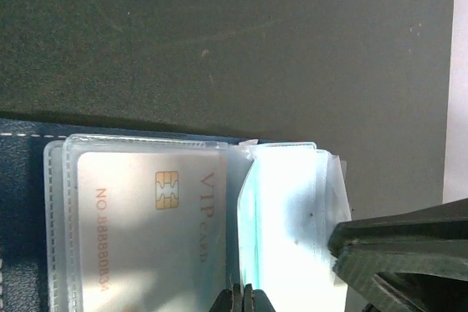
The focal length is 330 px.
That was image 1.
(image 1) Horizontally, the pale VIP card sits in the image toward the left.
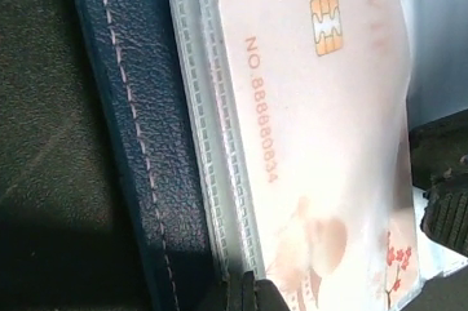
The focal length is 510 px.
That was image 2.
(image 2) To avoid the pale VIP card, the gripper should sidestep left.
